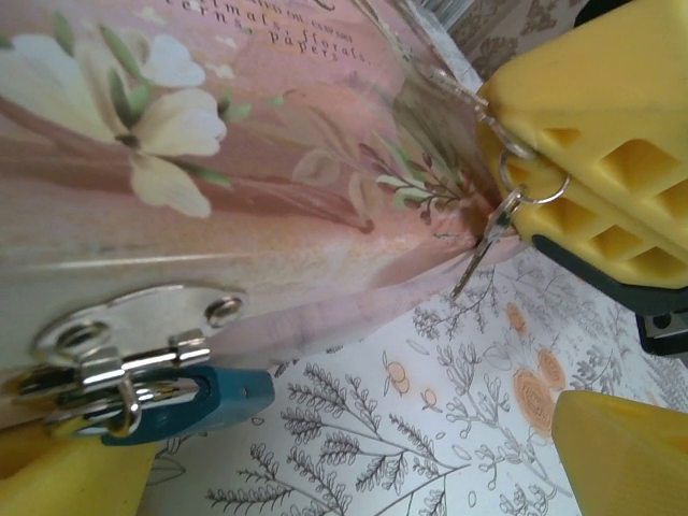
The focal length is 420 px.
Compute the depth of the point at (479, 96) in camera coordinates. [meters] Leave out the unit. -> 0.090
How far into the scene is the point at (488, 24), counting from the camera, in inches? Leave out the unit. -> 23.6
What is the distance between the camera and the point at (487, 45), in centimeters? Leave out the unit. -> 60.6
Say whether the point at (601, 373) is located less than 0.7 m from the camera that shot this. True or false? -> true
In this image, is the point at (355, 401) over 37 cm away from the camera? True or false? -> false
